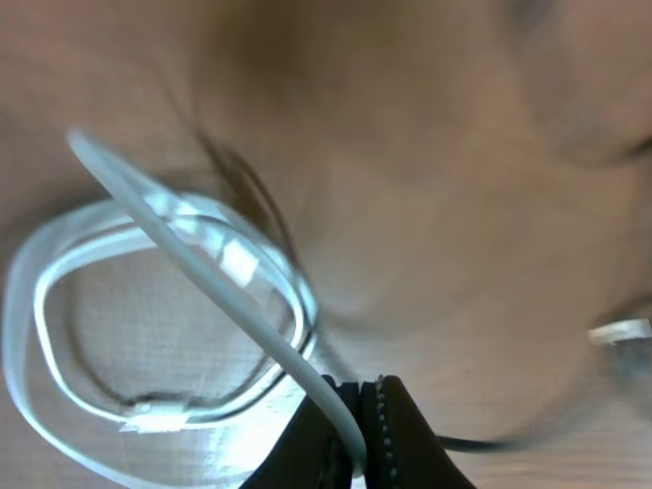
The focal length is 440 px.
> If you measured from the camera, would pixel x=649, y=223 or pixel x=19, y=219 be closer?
Pixel x=19, y=219.
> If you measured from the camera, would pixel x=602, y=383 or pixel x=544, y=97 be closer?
Pixel x=544, y=97.
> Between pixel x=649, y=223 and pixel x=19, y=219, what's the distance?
About 0.29 m.
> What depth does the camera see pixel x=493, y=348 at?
About 0.22 m.
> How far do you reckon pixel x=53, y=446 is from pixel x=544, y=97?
About 0.26 m.
